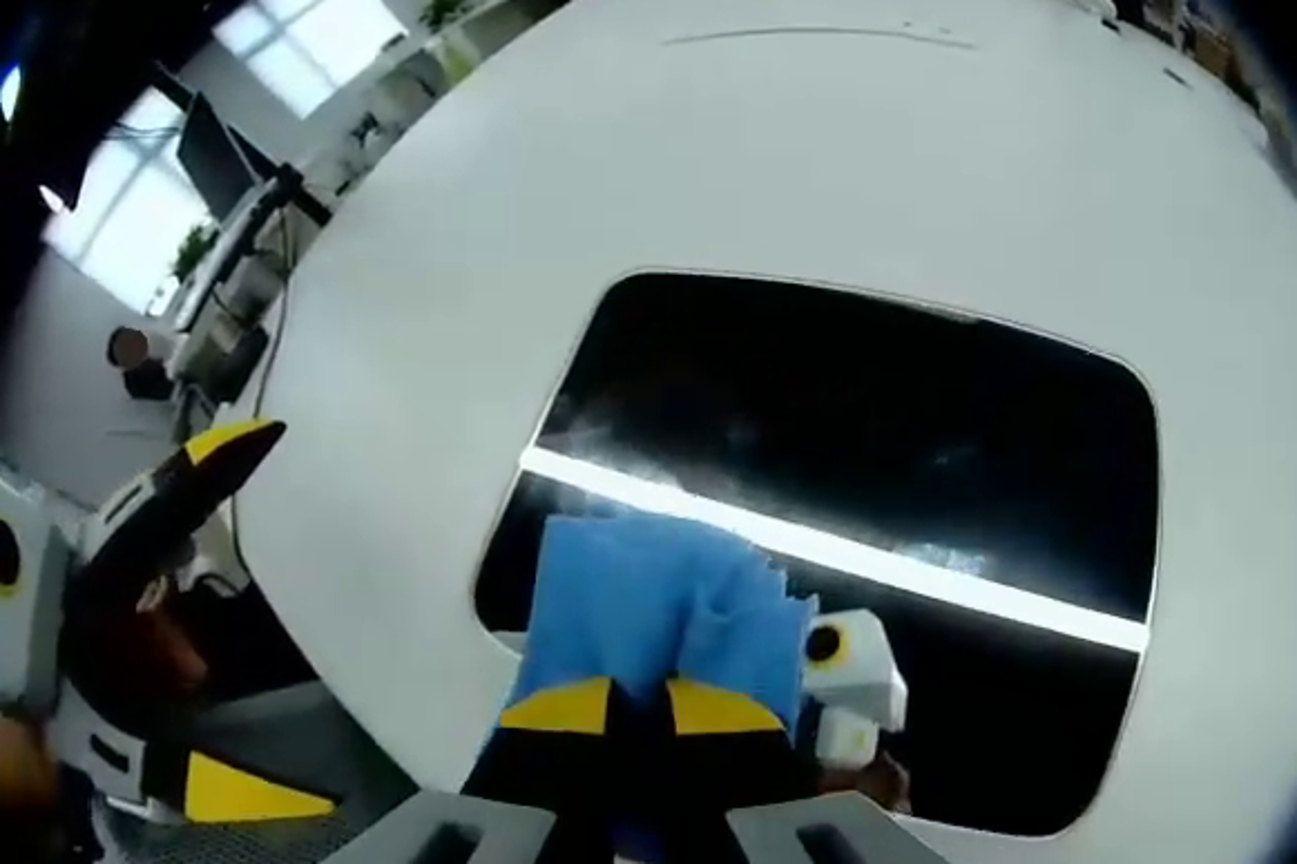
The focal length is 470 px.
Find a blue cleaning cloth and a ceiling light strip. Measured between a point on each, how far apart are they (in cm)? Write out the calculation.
Blue cleaning cloth: at (646, 599), depth ~ 11.2 cm
Ceiling light strip: at (780, 536), depth ~ 13.2 cm
Difference across the image ~ 4.3 cm
Depth difference = 13.2 - 11.2 = 2.0 cm
Distance = sqrt(difference across the image**2 + depth difference**2) = sqrt(4.3**2 + 2.0**2) = 4.7 cm
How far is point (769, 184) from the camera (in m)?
0.192
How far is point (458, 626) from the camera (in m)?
0.173
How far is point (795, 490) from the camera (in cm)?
13.5
